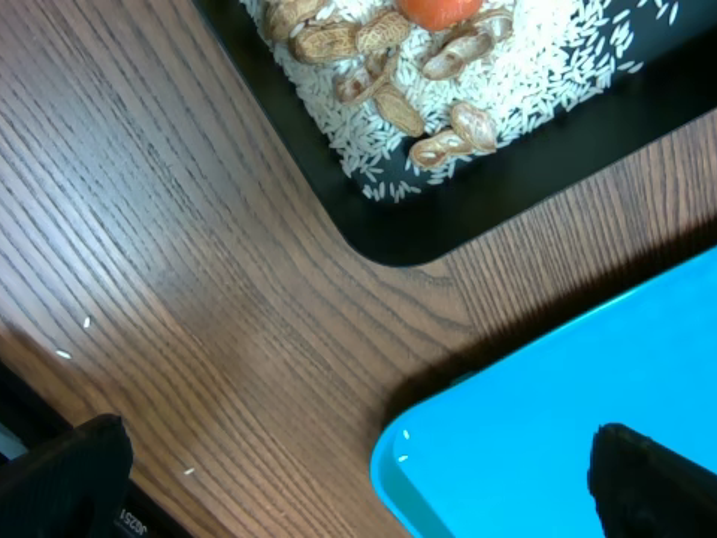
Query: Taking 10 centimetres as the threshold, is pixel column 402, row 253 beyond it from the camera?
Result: Yep
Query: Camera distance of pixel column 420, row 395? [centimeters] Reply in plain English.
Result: It's about 25.0 centimetres away.
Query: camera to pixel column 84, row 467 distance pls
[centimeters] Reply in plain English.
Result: Roughly 8.0 centimetres.
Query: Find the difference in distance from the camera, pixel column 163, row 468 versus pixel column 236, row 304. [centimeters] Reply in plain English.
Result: 4.1 centimetres, approximately.
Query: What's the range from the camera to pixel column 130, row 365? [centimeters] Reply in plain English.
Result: 22.9 centimetres, roughly.
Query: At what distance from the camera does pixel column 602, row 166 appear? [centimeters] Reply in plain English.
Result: Approximately 16.2 centimetres.
